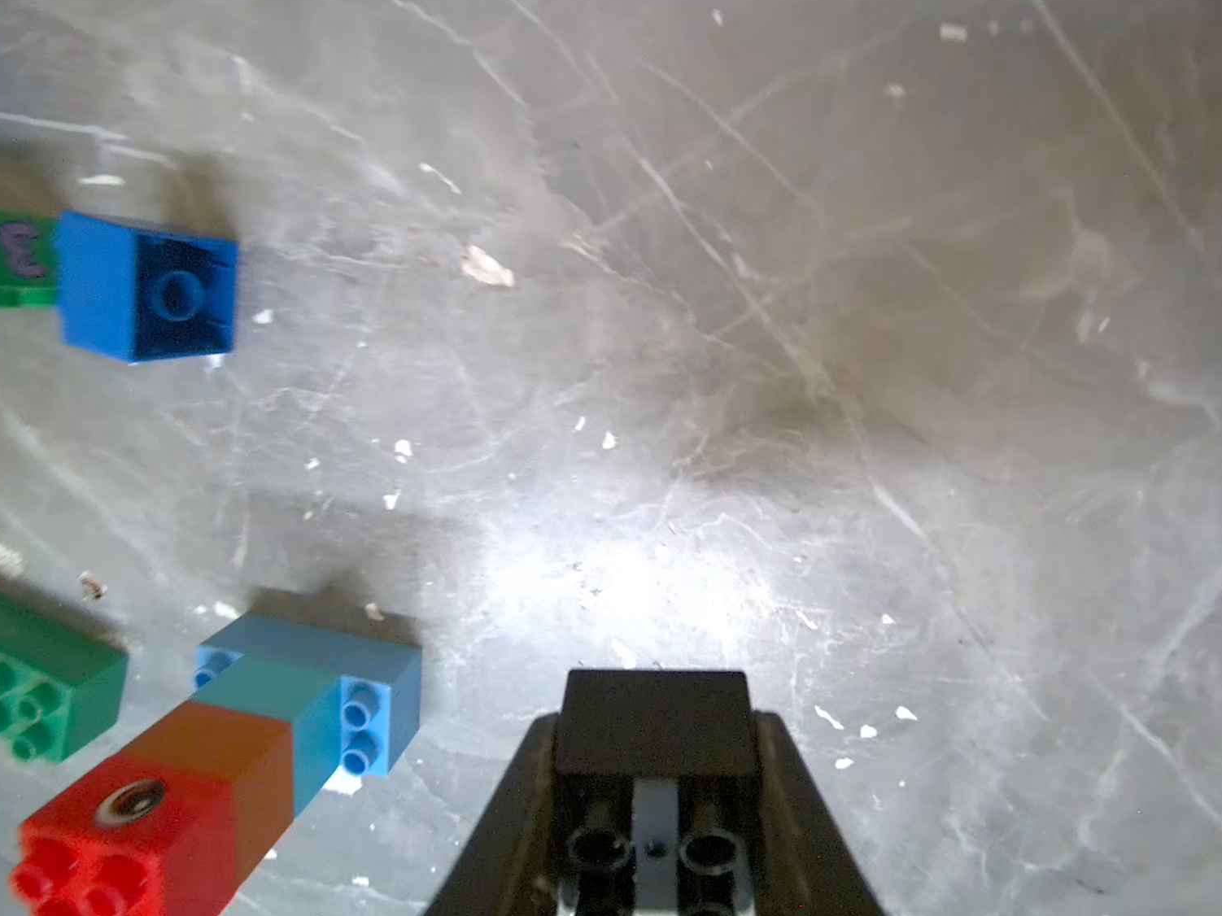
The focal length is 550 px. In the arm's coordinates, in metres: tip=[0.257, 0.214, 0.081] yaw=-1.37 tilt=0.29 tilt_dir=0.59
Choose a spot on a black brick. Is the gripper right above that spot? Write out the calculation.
Black brick: at (656, 704)
Going straight down, the gripper lands at: (649, 747)
Error right in the image ≈ 0.002 m
Error up in the image ≈ 0.013 m
Image right, in the arm's axes = (cos(yaw), sin(yaw)) = (cos(-1.37), sin(-1.37)) = (0.199, -0.980)
Image up, in the arm's axes = (-sin(yaw), cos(yaw)) = (0.980, 0.199)
Move = error right · image right + error up · image up = 0.002 · (0.199, -0.980) + 0.013 · (0.980, 0.199) = (0.013, 0.001) m
Target = tip + move = (0.257, 0.214) + (0.013, 0.001) = (0.270, 0.215) m
Length of the move = √(0.013² + 0.001²) = 0.013 m
Lined up (within 0.02 m)? 0.013 < 0.02, so yes
